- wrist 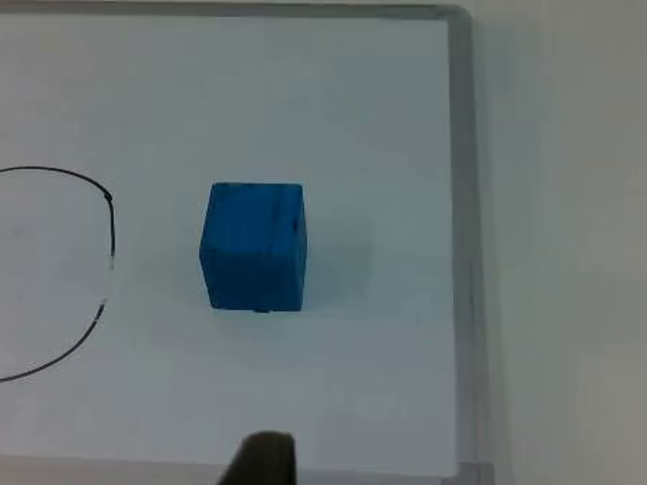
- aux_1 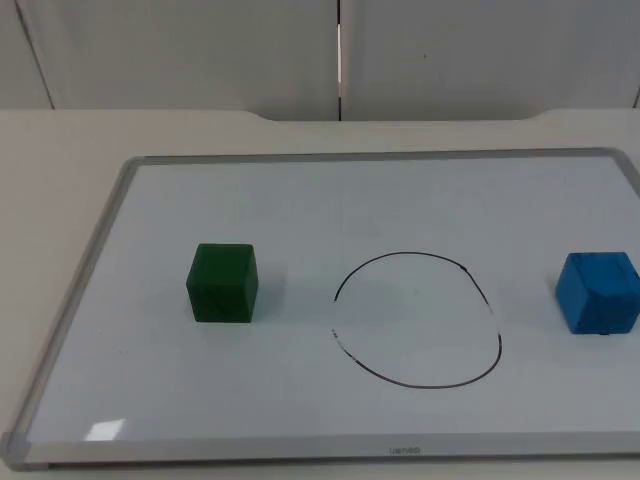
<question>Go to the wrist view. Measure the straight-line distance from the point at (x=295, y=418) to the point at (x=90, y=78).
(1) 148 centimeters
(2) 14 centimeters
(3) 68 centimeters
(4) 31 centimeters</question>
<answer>(4) 31 centimeters</answer>
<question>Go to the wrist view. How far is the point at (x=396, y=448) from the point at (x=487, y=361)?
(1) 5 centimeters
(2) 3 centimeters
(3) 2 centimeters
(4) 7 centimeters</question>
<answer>(4) 7 centimeters</answer>
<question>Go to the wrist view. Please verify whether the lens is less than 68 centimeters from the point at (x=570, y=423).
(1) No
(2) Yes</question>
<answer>(2) Yes</answer>
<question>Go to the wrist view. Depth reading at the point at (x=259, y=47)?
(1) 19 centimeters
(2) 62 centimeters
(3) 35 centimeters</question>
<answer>(2) 62 centimeters</answer>
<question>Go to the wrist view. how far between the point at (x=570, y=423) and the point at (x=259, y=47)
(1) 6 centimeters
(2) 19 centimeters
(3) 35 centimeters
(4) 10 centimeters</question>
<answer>(3) 35 centimeters</answer>
